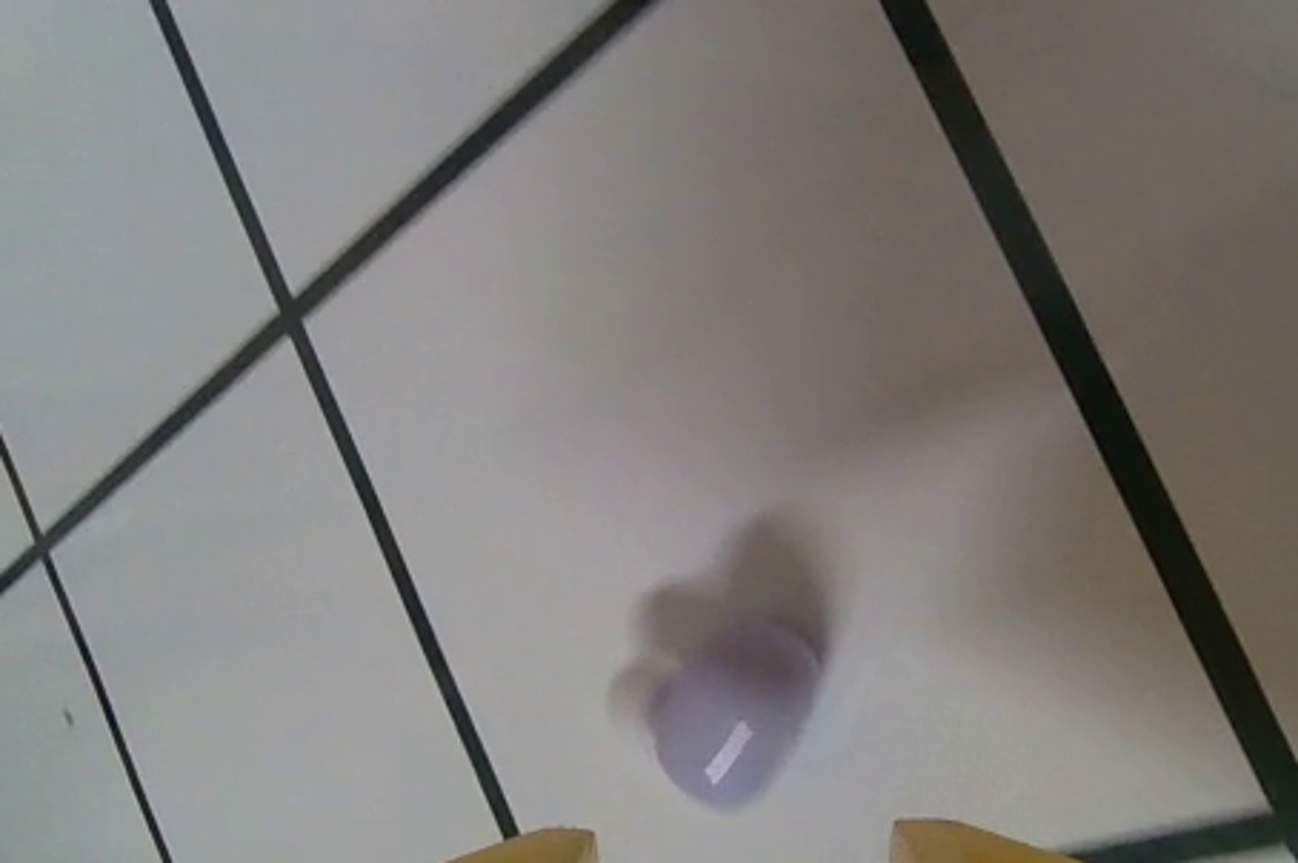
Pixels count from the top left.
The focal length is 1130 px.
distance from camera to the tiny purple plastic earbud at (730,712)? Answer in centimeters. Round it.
12 centimeters

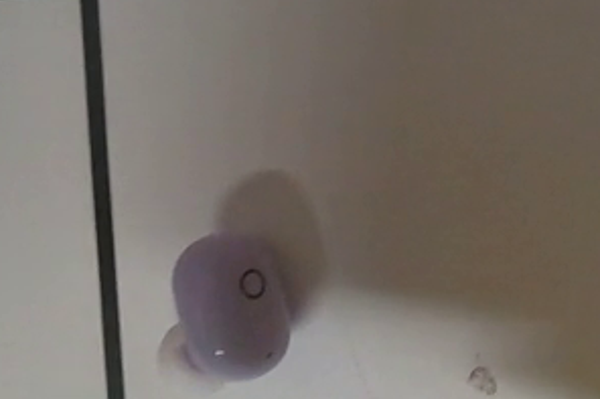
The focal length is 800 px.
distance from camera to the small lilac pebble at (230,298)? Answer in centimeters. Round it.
11 centimeters

